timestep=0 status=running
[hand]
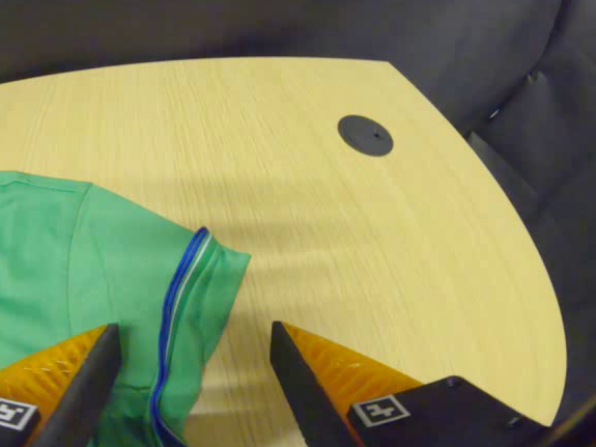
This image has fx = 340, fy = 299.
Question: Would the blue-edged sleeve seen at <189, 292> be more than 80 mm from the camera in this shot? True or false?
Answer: true

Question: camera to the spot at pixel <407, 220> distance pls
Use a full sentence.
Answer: Measured from the camera, the spot at pixel <407, 220> is 243 mm away.

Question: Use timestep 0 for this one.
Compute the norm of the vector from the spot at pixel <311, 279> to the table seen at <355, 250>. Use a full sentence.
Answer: Measured point to point, the spot at pixel <311, 279> and the table seen at <355, 250> are 40 mm apart.

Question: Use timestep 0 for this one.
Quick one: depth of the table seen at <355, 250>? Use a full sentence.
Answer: The range from the camera to the table seen at <355, 250> is 215 mm.

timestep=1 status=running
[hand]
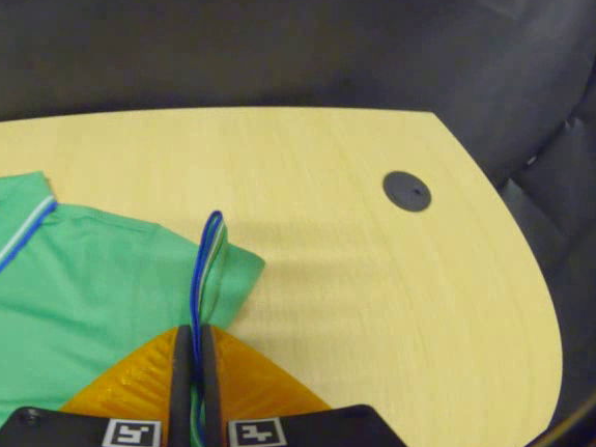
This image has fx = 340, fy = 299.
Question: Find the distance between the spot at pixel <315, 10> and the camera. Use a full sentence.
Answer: The camera sees the spot at pixel <315, 10> at a depth of 270 mm.

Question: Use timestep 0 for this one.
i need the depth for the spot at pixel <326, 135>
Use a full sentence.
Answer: The camera's distance to the spot at pixel <326, 135> comes out to 274 mm.

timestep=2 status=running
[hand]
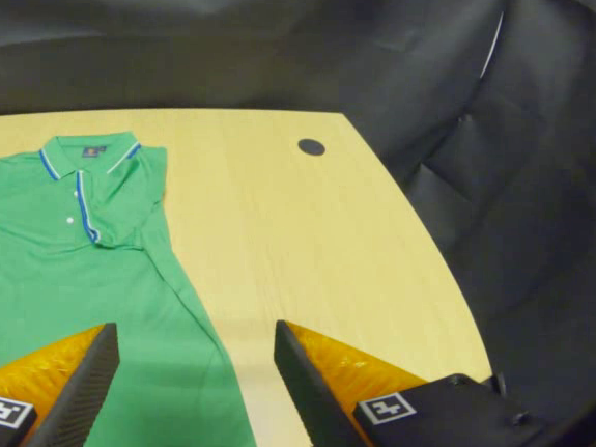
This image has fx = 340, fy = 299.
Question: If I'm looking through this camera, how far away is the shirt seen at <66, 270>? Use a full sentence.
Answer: Along the camera's viewing axis, the shirt seen at <66, 270> is 319 mm out.

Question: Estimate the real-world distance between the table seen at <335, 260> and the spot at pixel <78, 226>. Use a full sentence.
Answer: distance from the table seen at <335, 260> to the spot at pixel <78, 226> is roughly 347 mm

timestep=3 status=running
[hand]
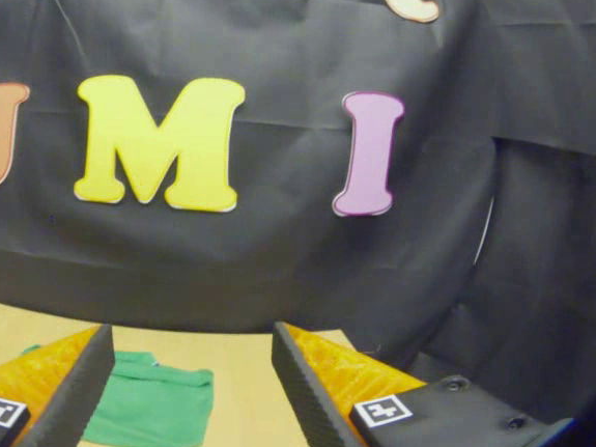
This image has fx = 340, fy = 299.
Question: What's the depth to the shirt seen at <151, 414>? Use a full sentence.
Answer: The shirt seen at <151, 414> appears at a camera distance of 443 mm.

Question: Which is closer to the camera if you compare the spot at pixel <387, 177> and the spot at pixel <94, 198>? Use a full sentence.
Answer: In this photo, of the spot at pixel <387, 177> and the spot at pixel <94, 198>, the one closer to the camera is the spot at pixel <94, 198>.

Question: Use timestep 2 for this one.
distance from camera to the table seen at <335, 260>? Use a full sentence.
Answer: Judging by eye, the table seen at <335, 260> is 447 mm from the camera.

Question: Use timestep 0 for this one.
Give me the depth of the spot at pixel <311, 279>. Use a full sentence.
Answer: In camera coordinates, the spot at pixel <311, 279> has a depth of 195 mm.

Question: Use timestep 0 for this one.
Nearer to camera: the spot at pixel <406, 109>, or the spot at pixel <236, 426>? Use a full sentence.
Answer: Between the spot at pixel <406, 109> and the spot at pixel <236, 426>, the one closer to the camera is the spot at pixel <236, 426>.

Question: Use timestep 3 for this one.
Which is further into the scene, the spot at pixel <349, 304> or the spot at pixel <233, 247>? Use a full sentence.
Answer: For the spot at pixel <349, 304> versus the spot at pixel <233, 247>, the deeper object is the spot at pixel <349, 304>.

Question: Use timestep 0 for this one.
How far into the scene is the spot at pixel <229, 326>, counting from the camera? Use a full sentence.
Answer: The z-distance from the camera to the spot at pixel <229, 326> is 166 mm.

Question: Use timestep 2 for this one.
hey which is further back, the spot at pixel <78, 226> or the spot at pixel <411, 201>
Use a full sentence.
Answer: Of the pair the spot at pixel <78, 226> and the spot at pixel <411, 201>, the one farther out is the spot at pixel <411, 201>.

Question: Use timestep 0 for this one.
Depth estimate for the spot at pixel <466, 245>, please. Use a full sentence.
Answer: Seen from the camera, the spot at pixel <466, 245> lies at a depth of 245 mm.

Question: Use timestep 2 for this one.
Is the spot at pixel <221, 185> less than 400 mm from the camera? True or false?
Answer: false

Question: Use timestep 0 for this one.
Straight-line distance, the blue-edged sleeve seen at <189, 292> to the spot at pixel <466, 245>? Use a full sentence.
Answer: In the real scene, the blue-edged sleeve seen at <189, 292> and the spot at pixel <466, 245> are separated by 210 mm, point to point.

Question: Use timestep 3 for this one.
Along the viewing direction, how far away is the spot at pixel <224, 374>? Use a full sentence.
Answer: From where the picture was taken, the spot at pixel <224, 374> is about 616 mm away.

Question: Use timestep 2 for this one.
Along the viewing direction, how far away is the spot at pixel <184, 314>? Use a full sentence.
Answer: Measured from the camera, the spot at pixel <184, 314> is 337 mm away.

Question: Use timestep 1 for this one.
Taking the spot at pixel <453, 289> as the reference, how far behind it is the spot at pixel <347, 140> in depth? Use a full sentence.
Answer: The camera's distance to the spot at pixel <347, 140> is greater than its distance to the spot at pixel <453, 289> by 93 mm.

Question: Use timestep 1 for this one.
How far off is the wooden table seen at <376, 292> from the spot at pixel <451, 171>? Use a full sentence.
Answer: The distance from the spot at pixel <451, 171> to the wooden table seen at <376, 292> is 208 mm.

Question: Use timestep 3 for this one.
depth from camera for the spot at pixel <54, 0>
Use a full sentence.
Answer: The spot at pixel <54, 0> has a depth from the camera of 471 mm.

